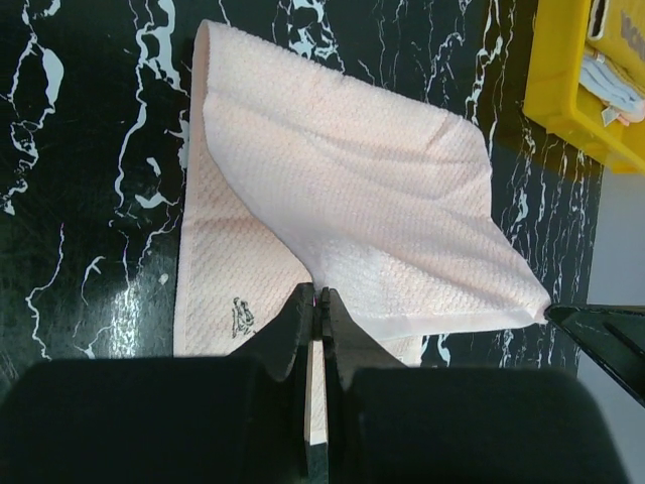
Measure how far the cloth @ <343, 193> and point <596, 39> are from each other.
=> 41.5 centimetres
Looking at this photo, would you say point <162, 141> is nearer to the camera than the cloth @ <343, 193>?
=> yes
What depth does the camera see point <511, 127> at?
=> 46.3 centimetres
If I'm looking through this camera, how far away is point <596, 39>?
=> 45.7 centimetres
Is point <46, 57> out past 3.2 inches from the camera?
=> yes
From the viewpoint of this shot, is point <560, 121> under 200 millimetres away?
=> no
